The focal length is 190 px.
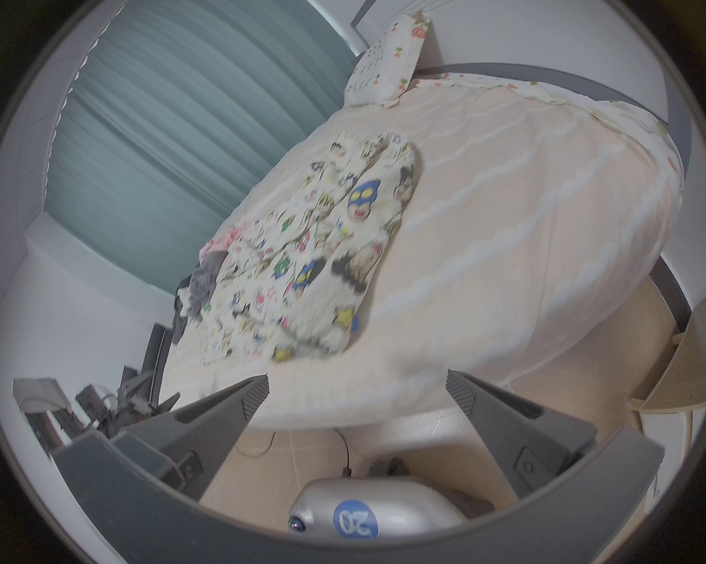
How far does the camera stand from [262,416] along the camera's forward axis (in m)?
0.235

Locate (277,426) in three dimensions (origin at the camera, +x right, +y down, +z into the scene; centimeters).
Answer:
(-11.9, 22.9, 24.7)

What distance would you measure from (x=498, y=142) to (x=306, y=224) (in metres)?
0.338

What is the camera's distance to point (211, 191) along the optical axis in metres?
1.347

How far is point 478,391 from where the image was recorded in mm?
64

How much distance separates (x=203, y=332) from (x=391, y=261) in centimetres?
61.1

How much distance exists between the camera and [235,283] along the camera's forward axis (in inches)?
17.65

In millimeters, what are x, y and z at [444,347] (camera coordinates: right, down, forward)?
(72, 51, 137)

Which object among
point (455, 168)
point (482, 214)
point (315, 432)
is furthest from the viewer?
point (315, 432)

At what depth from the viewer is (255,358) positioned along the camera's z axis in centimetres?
26.3

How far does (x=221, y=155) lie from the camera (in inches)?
46.21

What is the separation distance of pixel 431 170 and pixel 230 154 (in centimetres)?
172.0

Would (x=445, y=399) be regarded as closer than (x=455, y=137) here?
Yes

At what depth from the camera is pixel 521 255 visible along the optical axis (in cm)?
12.4

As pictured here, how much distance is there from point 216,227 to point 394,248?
2.028 m

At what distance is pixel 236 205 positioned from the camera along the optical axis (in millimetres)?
1516

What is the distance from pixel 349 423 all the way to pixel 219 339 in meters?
0.332

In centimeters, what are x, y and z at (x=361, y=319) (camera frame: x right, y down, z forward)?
(0.9, 3.6, 18.7)

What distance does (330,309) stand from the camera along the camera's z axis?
0.566 feet

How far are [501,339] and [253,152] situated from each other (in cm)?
182.8

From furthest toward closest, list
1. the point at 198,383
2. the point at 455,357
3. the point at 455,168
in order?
1. the point at 198,383
2. the point at 455,168
3. the point at 455,357

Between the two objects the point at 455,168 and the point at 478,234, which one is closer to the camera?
the point at 478,234

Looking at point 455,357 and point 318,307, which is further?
point 318,307
